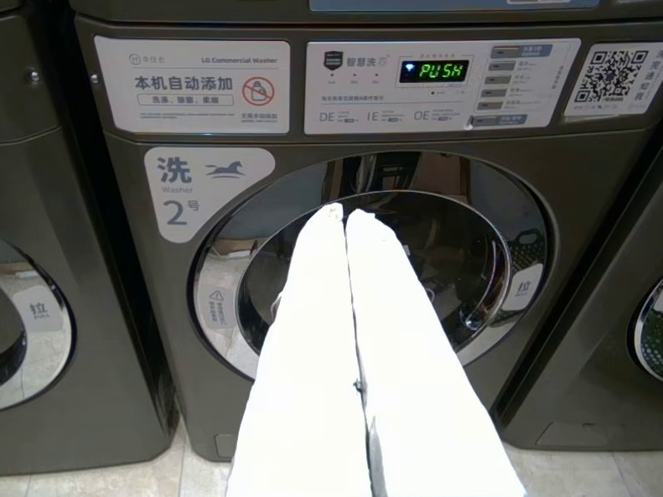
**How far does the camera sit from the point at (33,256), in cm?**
71 centimetres

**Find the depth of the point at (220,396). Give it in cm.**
100 centimetres

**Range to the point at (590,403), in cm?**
112 centimetres

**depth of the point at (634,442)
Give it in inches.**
50 inches

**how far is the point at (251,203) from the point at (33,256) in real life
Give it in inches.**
12 inches

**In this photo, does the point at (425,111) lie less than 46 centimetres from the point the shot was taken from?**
No

